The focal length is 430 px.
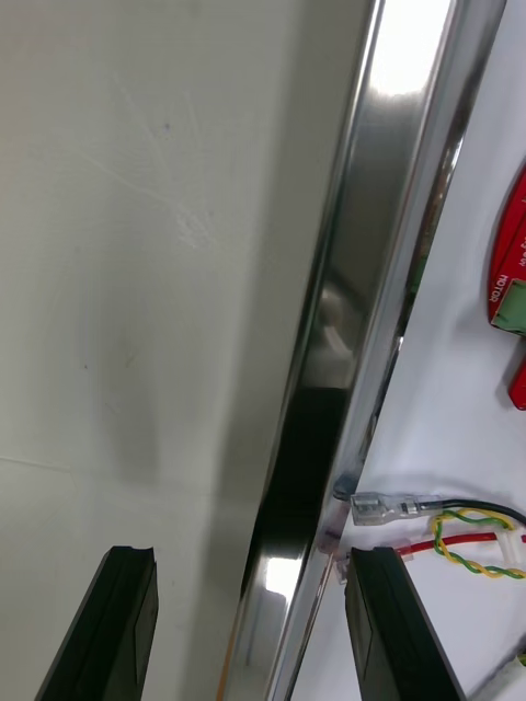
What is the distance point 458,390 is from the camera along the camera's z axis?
10.2cm

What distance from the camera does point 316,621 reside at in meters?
0.131

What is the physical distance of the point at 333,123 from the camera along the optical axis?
0.282ft

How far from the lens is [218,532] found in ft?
0.405

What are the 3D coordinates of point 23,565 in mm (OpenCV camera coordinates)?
(-72, 68, 134)

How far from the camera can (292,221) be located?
9.3cm

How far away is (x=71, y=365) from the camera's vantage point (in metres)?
0.109

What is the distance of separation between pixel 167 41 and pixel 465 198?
67 millimetres

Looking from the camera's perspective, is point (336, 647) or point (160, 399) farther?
point (336, 647)

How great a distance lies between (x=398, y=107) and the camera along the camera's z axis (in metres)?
0.057

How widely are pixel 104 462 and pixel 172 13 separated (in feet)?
0.345

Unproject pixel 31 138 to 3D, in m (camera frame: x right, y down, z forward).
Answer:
(-0.047, -0.045, 0.091)

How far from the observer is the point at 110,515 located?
125mm

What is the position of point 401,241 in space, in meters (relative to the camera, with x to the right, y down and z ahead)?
(0.022, -0.016, 0.063)

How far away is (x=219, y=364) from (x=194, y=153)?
0.047 metres

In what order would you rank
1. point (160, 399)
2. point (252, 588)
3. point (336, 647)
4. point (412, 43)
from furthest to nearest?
point (336, 647)
point (160, 399)
point (252, 588)
point (412, 43)

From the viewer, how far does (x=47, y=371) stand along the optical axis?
0.361ft

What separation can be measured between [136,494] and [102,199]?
78mm

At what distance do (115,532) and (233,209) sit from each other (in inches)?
3.85

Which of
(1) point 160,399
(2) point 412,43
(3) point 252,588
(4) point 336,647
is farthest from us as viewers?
(4) point 336,647

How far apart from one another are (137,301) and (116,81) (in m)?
0.046

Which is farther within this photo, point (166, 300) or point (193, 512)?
point (193, 512)
